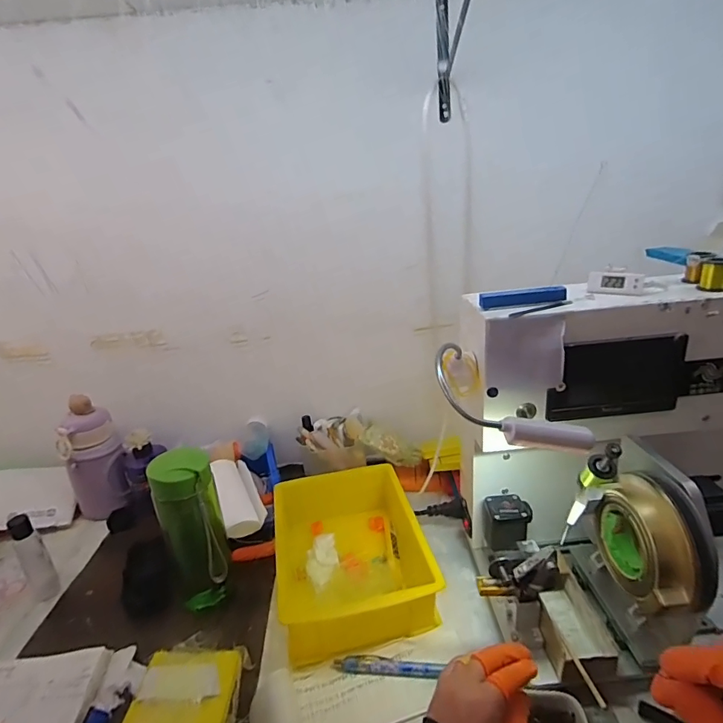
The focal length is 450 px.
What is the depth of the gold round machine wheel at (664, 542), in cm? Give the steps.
Edge pixels: (621, 473), (700, 612)
Real size ~ 14.2 cm
Size in pixels = sqrt((700 - 621)**2 + (612 - 473)**2) = 160 px
Distance from the camera = focal length * real size / size in pixels = 450 * 14.2 / 160 = 39.9 cm
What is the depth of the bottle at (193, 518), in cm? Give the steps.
Edge pixels: (172, 449), (210, 607)
Real size ~ 19.7 cm
Size in pixels = sqrt((210 - 172)**2 + (607 - 449)**2) = 163 px
Distance from the camera = focal length * real size / size in pixels = 450 * 19.7 / 163 = 54.4 cm
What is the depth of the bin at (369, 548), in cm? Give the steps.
Edge pixels: (358, 467), (358, 651)
Real size ~ 24.0 cm
Size in pixels = 651 - 467 = 184 px
Distance from the camera = focal length * real size / size in pixels = 450 * 24.0 / 184 = 58.7 cm
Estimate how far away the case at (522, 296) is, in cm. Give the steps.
Edge pixels: (478, 302), (567, 294)
Real size ~ 9.2 cm
Size in pixels = sqrt((567 - 478)**2 + (302 - 294)**2) = 89 px
Distance from the camera = focal length * real size / size in pixels = 450 * 9.2 / 89 = 46.5 cm
